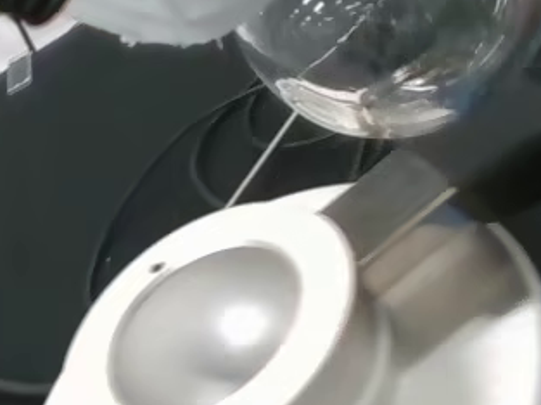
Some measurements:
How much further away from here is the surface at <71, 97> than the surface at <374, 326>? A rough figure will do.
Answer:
around 0.41 metres
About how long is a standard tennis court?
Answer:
About 24 metres (78 feet)
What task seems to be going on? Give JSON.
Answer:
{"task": "unclear, perhaps handling or pouring from a clear rounded container"}
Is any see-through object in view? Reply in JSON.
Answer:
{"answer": "yes"}
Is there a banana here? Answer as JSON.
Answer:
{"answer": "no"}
